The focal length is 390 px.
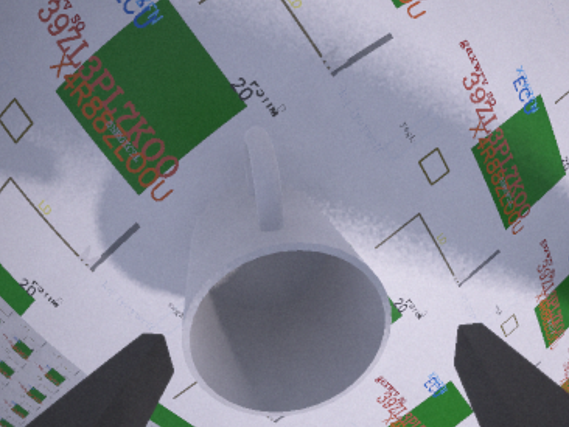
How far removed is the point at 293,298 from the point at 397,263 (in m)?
0.077

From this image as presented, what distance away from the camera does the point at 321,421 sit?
29.5cm

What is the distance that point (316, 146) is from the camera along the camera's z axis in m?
0.223

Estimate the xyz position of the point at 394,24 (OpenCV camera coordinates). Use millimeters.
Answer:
(62, -115, 206)

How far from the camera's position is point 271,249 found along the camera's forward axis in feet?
0.442

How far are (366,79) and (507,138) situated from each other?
11.9cm

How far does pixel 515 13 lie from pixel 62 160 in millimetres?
309

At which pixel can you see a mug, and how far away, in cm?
(280, 302), 24.6 cm

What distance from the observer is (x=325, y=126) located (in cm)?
22.0

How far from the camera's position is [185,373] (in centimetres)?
25.5

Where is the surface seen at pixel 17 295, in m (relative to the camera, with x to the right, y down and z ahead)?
(-0.182, 0.052, 0.215)

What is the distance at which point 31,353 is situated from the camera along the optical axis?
3.642 ft

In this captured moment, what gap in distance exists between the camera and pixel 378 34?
0.679 ft

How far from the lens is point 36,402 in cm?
117.2
